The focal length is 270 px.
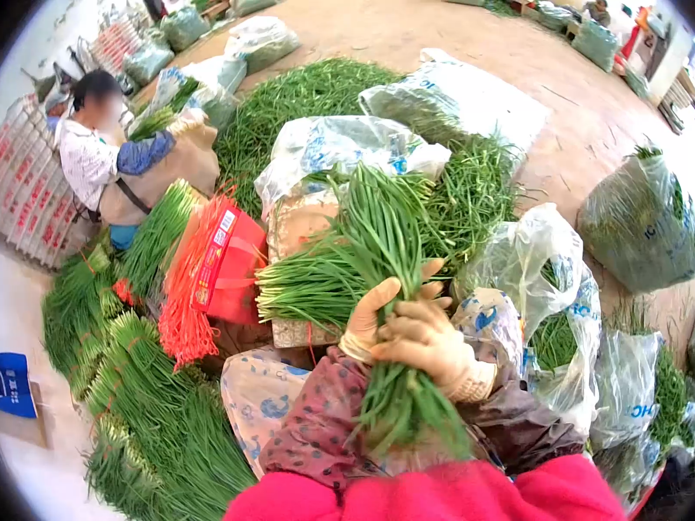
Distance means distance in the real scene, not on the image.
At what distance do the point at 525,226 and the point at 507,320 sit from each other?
0.309m

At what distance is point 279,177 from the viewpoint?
76.5 centimetres

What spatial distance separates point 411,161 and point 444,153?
11.0 centimetres

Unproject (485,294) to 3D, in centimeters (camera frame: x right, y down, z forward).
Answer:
(33.2, 8.2, 57.9)

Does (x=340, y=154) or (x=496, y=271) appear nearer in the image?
(x=496, y=271)

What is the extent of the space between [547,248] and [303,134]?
0.838 meters

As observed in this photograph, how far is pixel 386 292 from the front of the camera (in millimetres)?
307

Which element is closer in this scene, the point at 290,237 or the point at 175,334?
the point at 175,334

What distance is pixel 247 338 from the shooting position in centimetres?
95.6

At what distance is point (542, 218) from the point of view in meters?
0.563

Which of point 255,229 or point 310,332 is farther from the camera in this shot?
point 255,229

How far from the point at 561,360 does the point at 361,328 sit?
2.456 feet

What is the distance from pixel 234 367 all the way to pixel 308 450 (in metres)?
0.295

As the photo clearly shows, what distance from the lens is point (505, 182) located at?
775 millimetres

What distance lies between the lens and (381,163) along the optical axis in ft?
2.496

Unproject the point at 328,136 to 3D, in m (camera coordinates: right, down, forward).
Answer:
(-0.070, -0.443, 0.877)

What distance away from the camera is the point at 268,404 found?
1.386 feet

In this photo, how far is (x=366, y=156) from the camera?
79.0 centimetres

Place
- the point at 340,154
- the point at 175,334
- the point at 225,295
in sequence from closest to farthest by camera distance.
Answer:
1. the point at 175,334
2. the point at 225,295
3. the point at 340,154

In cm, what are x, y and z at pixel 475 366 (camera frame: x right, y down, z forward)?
(16.1, 13.5, 29.0)

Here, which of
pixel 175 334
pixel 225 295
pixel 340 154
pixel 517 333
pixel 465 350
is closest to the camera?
pixel 465 350

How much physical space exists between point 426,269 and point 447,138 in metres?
0.674

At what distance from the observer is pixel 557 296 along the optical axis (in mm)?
490
